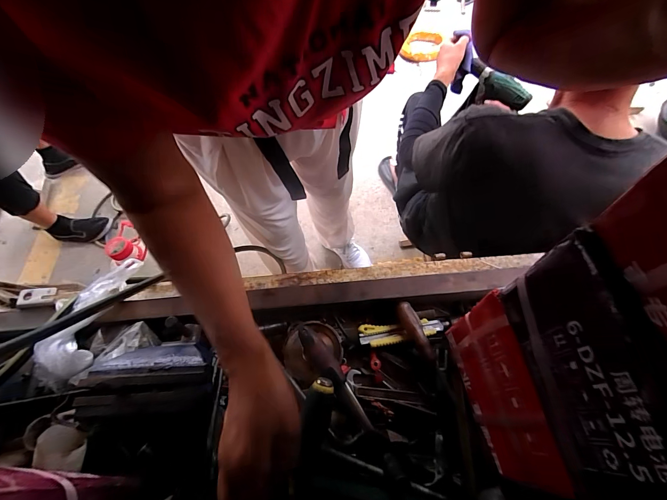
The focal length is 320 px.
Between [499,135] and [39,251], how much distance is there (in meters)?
1.79

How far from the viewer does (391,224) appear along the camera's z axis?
1400 mm

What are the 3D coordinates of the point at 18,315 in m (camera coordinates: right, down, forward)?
(-0.525, 0.109, 0.555)

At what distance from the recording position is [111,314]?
1.792 ft

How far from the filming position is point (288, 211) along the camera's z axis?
83.2cm

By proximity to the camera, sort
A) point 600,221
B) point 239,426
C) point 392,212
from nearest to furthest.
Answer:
1. point 600,221
2. point 239,426
3. point 392,212

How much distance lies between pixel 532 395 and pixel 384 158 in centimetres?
136.7

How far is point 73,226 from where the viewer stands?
142.6 cm

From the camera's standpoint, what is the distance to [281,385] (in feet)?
1.03

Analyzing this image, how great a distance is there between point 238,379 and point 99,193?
1.70 metres

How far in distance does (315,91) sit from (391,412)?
45.5 cm

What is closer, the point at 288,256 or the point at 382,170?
the point at 288,256

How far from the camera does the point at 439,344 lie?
54.3cm

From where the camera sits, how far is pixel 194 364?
0.40 meters

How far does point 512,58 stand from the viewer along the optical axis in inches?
11.17

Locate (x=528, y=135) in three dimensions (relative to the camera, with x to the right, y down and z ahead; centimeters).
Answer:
(32.1, -18.9, 51.9)

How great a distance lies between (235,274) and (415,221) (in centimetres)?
66.1

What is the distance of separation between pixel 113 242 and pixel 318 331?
70.8 cm

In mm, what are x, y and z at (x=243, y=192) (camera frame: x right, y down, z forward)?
(-181, -117, 655)

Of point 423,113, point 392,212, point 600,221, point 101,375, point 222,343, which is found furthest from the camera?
point 392,212

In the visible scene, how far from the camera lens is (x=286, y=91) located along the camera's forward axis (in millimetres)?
281

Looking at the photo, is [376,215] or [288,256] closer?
[288,256]
